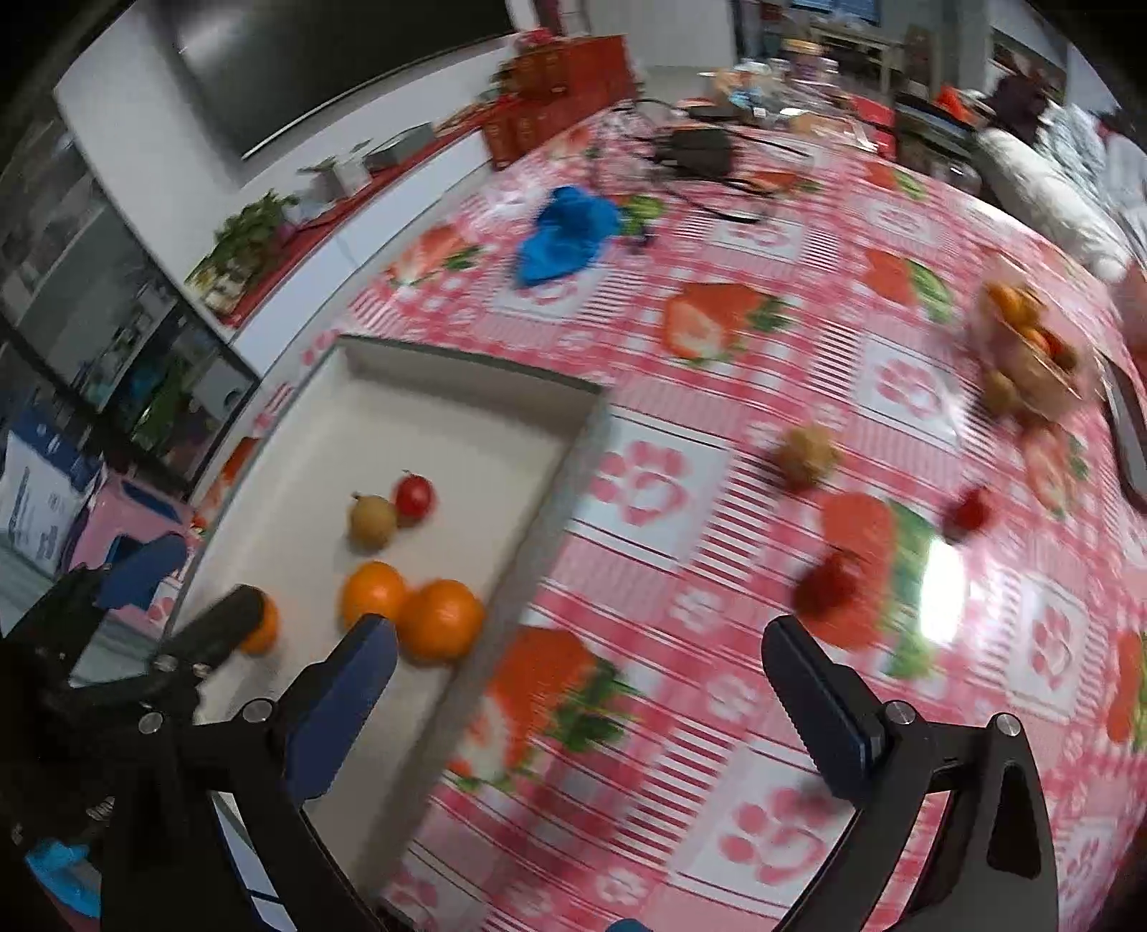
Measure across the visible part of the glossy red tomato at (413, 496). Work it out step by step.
Actual size ≈ 2.5 cm
Opposite edges: (406, 474), (421, 521)
Size in pixels = √((421 − 406)² + (521 − 474)²) = 49 px
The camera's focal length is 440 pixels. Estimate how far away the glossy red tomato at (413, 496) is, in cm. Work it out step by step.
Distance from the camera = focal length × actual size ÷ size in pixels = 440 × 2.5 ÷ 49 = 22.4 cm
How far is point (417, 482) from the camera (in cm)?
21.2
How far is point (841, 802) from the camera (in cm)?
12.2
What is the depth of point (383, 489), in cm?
23.5
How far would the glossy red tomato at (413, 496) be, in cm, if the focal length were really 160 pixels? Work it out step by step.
Distance from the camera = focal length × actual size ÷ size in pixels = 160 × 2.5 ÷ 49 = 8.2 cm
